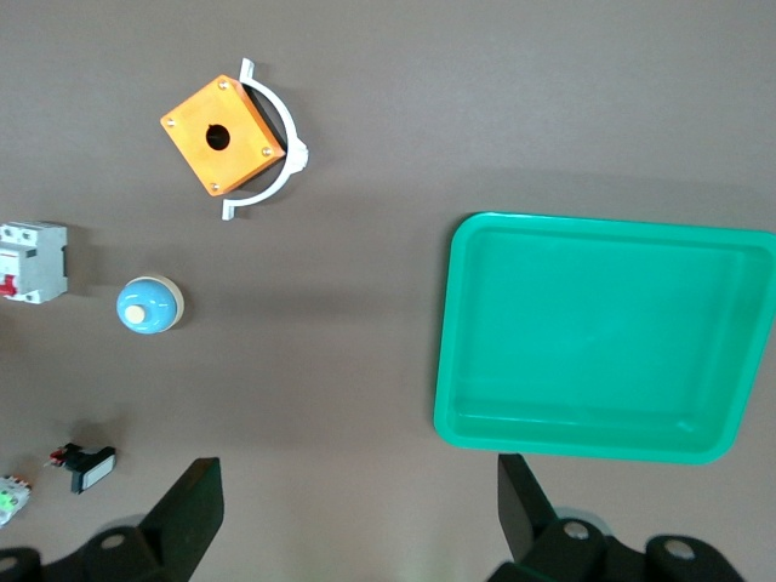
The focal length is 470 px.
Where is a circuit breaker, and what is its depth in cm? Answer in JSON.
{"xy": [33, 278], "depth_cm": 46.4}
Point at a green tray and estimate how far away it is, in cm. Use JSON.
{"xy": [602, 338], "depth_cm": 51.4}
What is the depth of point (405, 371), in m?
0.534
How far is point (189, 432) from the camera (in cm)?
56.7
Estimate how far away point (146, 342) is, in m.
0.534
